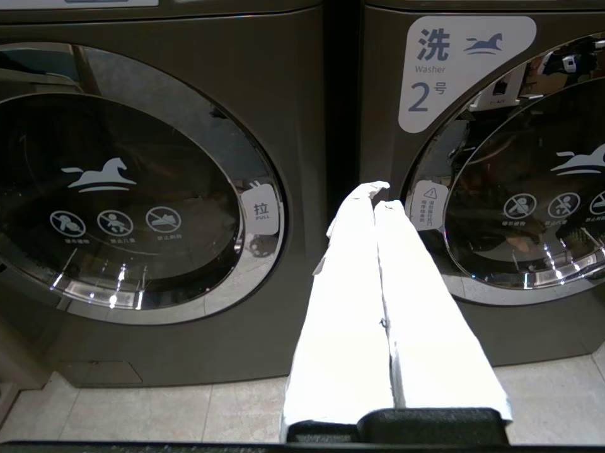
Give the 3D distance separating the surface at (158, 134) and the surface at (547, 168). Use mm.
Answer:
roughly 586 millimetres
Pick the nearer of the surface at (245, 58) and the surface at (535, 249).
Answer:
the surface at (245, 58)
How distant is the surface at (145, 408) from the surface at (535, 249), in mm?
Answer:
roughly 1001 millimetres
